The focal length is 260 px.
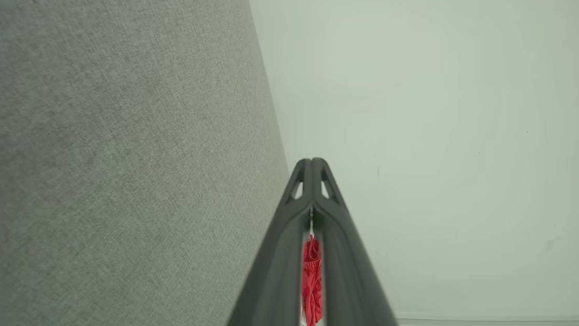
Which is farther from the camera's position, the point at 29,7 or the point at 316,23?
the point at 316,23

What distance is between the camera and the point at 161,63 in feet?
0.56

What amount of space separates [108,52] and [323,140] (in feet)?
1.83

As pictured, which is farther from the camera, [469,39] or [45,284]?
[469,39]

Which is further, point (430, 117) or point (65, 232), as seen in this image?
point (430, 117)

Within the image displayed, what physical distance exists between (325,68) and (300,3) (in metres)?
0.14

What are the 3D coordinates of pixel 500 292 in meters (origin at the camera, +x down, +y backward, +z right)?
(0.491, -0.900, 0.795)

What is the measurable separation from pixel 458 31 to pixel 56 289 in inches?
25.02

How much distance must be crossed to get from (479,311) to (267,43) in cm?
128.6

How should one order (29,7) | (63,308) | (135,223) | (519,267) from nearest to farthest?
(29,7) → (63,308) → (135,223) → (519,267)

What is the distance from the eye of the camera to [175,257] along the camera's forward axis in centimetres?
19.3

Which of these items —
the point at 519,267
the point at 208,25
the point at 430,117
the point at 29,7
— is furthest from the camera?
the point at 519,267

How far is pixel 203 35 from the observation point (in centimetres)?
21.9

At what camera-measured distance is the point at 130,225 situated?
15.5 cm

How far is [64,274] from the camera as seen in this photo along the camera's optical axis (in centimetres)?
12.4

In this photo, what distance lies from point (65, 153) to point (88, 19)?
6.7cm

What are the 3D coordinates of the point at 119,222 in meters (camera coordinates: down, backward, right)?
(0.034, -0.148, -0.097)

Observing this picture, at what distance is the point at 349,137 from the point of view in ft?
2.11

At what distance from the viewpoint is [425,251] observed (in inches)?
33.32

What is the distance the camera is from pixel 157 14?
166mm

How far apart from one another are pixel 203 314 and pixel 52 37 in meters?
0.23

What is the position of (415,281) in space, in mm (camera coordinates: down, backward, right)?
(454, -951, 484)

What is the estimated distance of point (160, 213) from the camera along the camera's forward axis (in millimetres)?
176
